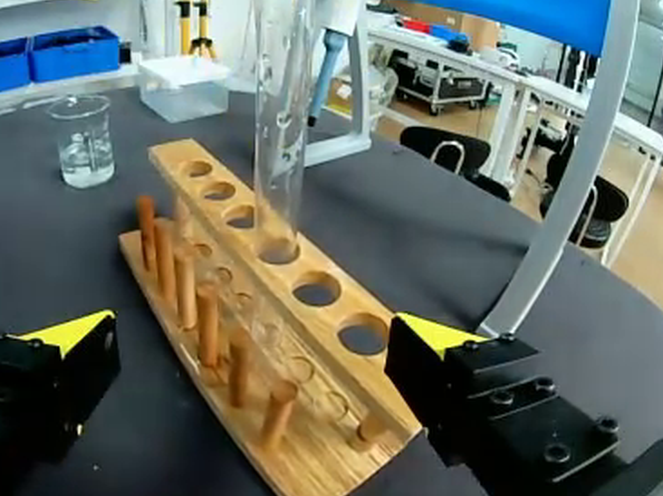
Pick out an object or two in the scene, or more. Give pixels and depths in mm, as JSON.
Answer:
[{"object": "rack", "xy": [252, 247], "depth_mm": 182}, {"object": "tube", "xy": [281, 105], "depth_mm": 131}]

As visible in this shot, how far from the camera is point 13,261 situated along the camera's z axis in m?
0.232

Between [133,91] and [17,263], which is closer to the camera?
[17,263]

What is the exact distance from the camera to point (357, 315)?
0.160 m

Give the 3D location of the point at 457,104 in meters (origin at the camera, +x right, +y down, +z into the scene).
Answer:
(1.351, -1.408, 3.605)

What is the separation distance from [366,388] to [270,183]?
89 millimetres

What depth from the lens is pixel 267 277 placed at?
16.8cm

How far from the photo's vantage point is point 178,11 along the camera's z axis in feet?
4.759

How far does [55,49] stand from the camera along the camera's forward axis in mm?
1100

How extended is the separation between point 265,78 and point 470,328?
23.4 centimetres

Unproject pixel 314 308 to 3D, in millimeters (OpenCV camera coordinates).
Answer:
(-7, 25, 158)

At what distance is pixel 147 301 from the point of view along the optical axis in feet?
0.799

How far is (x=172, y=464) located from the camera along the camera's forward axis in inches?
6.47

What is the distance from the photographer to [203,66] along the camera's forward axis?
50.3 centimetres

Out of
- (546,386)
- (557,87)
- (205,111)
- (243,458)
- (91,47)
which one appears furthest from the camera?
(557,87)

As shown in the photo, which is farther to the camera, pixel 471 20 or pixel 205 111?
pixel 471 20

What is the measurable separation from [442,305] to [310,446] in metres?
0.159

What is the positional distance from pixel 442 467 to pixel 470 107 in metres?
3.980
